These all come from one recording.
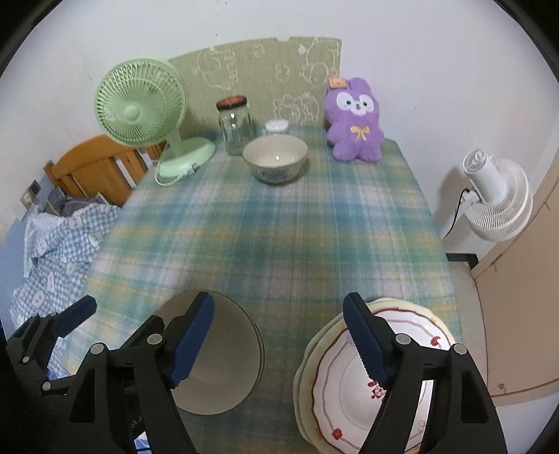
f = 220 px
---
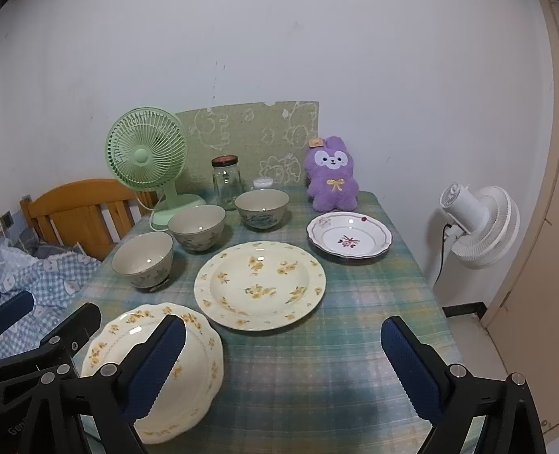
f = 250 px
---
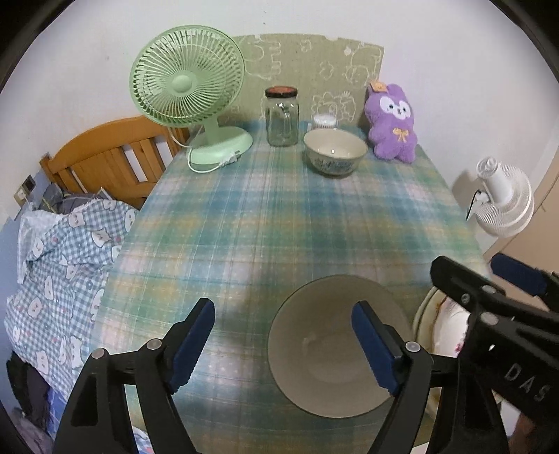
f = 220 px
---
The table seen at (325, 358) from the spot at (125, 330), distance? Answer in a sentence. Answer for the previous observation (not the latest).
Measured point to point, the table seen at (325, 358) and the spot at (125, 330) are 11.7 inches apart.

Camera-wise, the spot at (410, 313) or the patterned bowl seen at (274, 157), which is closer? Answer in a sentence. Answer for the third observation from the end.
Comparing the spot at (410, 313) and the patterned bowl seen at (274, 157), the smaller distance from the camera belongs to the spot at (410, 313).

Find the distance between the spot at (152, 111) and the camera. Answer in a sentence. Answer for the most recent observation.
The z-distance from the camera to the spot at (152, 111) is 11.7 inches.

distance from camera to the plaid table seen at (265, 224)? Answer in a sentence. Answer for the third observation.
In camera coordinates, the plaid table seen at (265, 224) has a depth of 13.5 inches.

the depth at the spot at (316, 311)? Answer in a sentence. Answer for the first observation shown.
In camera coordinates, the spot at (316, 311) has a depth of 10.7 inches.

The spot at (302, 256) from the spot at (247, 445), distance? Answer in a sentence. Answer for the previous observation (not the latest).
The estimated distance from the spot at (247, 445) to the spot at (302, 256) is 12.3 inches.

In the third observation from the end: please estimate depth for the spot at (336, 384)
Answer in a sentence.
By my estimate, the spot at (336, 384) is 7.1 inches from the camera.

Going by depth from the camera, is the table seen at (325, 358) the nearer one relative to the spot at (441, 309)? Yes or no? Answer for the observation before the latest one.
Yes

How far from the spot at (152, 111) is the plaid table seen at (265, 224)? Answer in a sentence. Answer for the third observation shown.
The segment joining the plaid table seen at (265, 224) and the spot at (152, 111) has a length of 12.4 inches.

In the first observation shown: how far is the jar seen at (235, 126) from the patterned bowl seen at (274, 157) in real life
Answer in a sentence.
The distance from the patterned bowl seen at (274, 157) to the jar seen at (235, 126) is 4.7 inches.

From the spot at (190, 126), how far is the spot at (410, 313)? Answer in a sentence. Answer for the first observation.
Taking depth into account, the spot at (190, 126) and the spot at (410, 313) are 28.3 inches apart.

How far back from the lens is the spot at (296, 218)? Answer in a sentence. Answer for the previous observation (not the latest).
The spot at (296, 218) appears at a camera distance of 24.2 inches.

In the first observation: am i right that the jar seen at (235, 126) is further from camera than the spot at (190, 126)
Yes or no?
No

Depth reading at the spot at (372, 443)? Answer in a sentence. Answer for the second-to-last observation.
The distance between the lens and the spot at (372, 443) is 6.8 inches.

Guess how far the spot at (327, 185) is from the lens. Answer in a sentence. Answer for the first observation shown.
The spot at (327, 185) has a depth from the camera of 16.3 inches.

